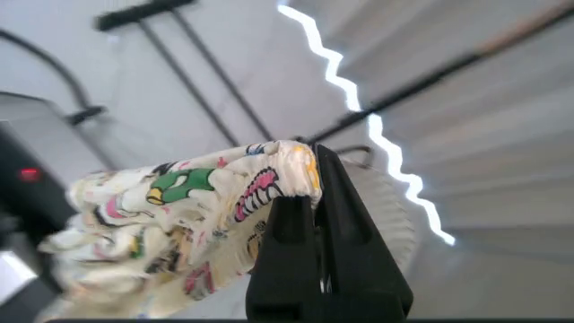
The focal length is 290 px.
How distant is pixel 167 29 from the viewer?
3.533 ft

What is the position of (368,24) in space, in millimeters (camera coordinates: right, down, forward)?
(338, -555, 1176)

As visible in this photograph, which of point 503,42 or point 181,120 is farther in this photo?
point 181,120

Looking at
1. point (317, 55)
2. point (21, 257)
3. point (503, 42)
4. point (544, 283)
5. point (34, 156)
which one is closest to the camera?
point (21, 257)

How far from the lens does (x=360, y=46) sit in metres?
1.257

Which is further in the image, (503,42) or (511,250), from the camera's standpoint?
(511,250)

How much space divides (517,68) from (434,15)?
31.8 centimetres

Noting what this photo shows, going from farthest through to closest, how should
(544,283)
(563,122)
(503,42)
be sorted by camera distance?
(544,283)
(563,122)
(503,42)

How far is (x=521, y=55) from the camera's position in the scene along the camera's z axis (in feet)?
2.887

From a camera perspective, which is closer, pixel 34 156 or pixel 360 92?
pixel 34 156

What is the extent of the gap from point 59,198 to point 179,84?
58.7 centimetres

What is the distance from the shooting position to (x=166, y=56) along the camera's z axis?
105.2 centimetres

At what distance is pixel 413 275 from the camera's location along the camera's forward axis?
141.3cm

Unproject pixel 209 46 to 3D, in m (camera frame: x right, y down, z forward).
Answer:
(-0.305, -0.456, 1.151)

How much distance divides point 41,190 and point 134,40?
2.100ft

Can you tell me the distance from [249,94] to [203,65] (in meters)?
0.211

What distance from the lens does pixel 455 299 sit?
1219mm

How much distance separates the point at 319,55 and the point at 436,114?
61.2 cm

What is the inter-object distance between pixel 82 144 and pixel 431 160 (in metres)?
1.269

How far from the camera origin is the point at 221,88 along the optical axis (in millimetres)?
1138

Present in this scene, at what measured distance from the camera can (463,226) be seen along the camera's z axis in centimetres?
134.0

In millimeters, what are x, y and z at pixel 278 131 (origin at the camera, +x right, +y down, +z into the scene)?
(-30, -123, 1229)

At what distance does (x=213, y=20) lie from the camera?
1.185 metres
